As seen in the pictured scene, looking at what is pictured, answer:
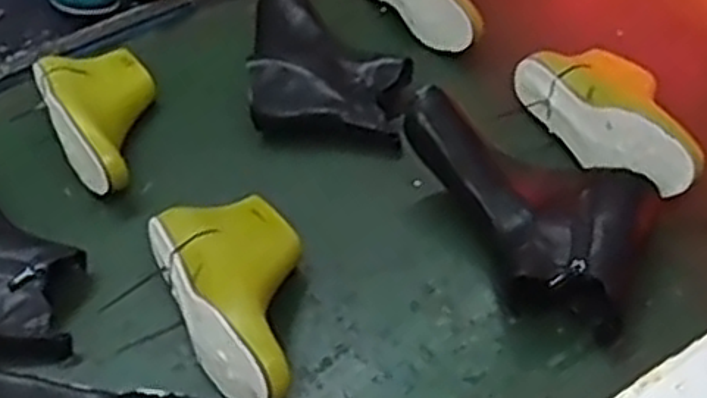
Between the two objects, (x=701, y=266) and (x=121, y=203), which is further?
(x=121, y=203)

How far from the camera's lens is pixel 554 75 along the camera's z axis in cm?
91.2

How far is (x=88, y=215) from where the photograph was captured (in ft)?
2.974

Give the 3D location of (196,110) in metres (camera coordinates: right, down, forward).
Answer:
(-0.162, -0.091, 0.981)

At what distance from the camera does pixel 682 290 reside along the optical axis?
28.63 inches

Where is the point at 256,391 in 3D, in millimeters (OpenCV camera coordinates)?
(-69, 137, 664)

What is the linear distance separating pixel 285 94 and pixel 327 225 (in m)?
0.166

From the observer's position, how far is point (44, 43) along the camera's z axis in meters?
1.091

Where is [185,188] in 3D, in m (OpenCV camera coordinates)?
(-0.159, -0.009, 0.902)

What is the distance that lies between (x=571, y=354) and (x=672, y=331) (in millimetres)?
78

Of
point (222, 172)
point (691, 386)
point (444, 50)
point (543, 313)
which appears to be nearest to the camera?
point (691, 386)

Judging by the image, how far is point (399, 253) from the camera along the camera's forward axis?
0.825 metres

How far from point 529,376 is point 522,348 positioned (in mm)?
31

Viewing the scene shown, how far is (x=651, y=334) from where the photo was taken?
0.698 meters

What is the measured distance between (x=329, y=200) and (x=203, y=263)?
165 millimetres

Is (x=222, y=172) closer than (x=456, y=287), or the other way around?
(x=456, y=287)

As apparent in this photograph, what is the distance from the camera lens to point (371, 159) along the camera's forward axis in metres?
0.923

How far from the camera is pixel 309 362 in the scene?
2.422ft

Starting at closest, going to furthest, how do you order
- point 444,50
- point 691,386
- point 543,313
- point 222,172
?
1. point 691,386
2. point 543,313
3. point 222,172
4. point 444,50

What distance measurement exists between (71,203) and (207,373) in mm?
281

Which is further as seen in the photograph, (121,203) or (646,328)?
(121,203)

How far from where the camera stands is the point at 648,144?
0.806 m

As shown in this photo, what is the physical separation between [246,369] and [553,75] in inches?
17.21
